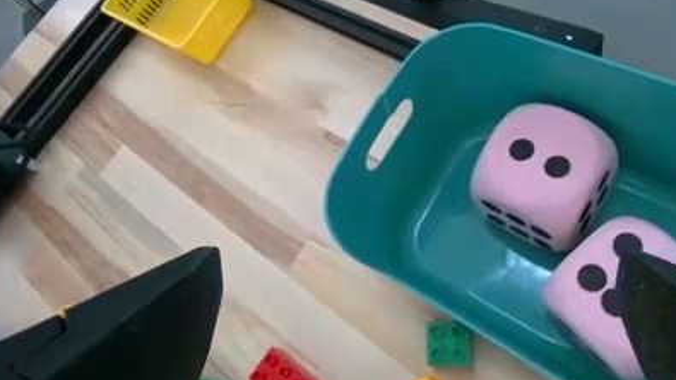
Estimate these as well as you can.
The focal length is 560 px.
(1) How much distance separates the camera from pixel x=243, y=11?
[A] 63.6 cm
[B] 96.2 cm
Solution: A
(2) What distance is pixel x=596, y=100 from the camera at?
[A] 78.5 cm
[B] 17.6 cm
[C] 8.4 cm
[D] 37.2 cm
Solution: D
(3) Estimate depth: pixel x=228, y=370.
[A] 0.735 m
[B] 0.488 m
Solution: B
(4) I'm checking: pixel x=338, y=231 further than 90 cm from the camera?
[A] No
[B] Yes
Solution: A
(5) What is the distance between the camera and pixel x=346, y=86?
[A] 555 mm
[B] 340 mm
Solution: A
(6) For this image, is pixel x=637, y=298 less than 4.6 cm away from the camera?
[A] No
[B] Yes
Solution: A
